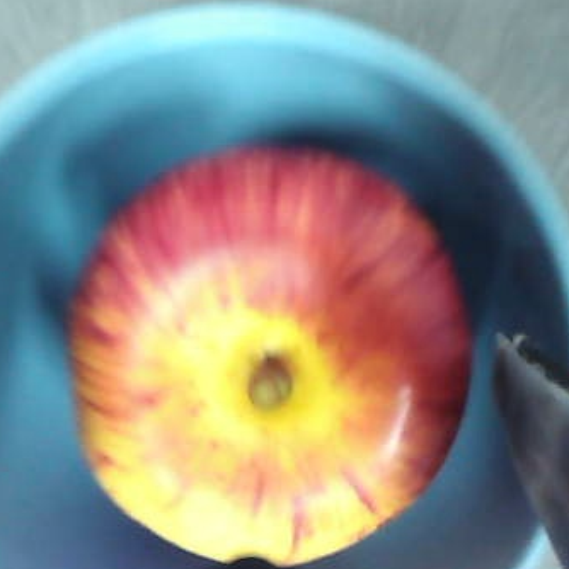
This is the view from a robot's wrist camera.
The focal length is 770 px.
How do I reposition the tool tip sideways and up or down so it's aimed at the blue bowl at pixel x=5, y=162 in centimetres? Leave out the unit. Count right and up as positive.
(-4.3, 2.9)
What is the forward (approach-axis) distance from the jaw tips to the blue bowl at pixel x=5, y=162 in centimetres? Leave out the unit.
2.0
Looking at the image, how far left or right of the fingertips is the apple at pixel x=270, y=353 in centimetres? Leave out the unit. Positive means right.
0.5
Homework: in the wrist camera image, how far above or below the gripper axis is the apple at pixel x=270, y=353 in centimetres? Leave out the unit. Count up as positive.
0.6
Please report the distance between the lens and the apple at pixel x=270, y=353. (Unit: centimetres) Leave out the unit.
12.4
